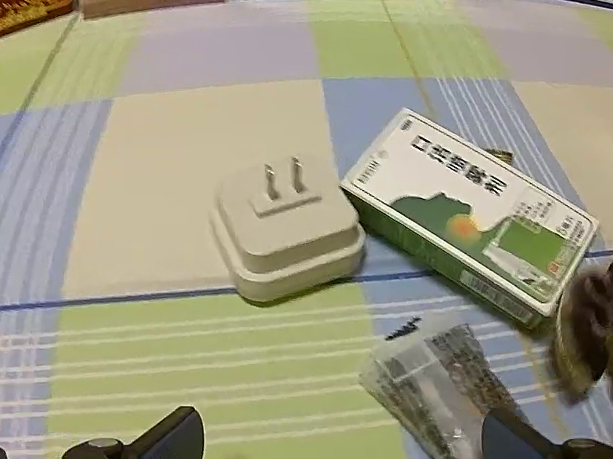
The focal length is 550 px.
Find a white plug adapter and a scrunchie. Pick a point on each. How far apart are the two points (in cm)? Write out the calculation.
White plug adapter: at (286, 238), depth ≈ 23.0 cm
Scrunchie: at (587, 328), depth ≈ 20.2 cm
Gap in the image plane ≈ 12.7 cm
Depth gap = 23.0 - 20.2 = 2.8 cm
Straight-line distance = √(gap in the image plane² + depth gap²) = √(12.7² + 2.8²) = 13.0 cm
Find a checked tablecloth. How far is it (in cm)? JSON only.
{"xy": [68, 187], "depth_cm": 27.7}
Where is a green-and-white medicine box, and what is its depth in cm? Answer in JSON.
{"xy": [468, 216], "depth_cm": 23.7}
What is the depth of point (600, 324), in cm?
20.0
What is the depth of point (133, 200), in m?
0.275
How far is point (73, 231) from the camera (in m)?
0.258
